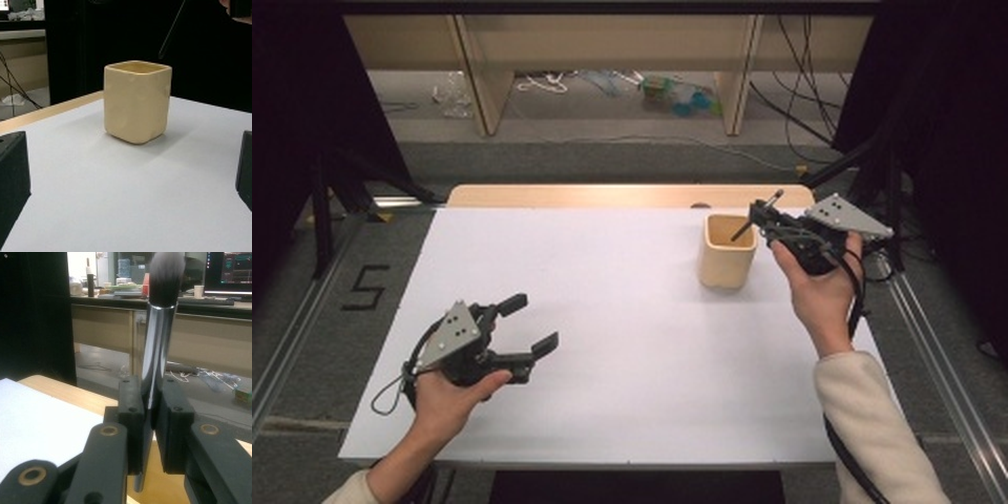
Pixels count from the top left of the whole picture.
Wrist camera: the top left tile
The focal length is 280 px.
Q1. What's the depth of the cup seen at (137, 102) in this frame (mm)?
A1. 391

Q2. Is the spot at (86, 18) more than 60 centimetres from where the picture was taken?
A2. Yes.

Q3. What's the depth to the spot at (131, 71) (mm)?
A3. 458

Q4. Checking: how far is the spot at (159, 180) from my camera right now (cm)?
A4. 33.8

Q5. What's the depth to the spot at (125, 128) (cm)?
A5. 41.3

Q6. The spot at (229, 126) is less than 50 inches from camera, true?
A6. Yes.

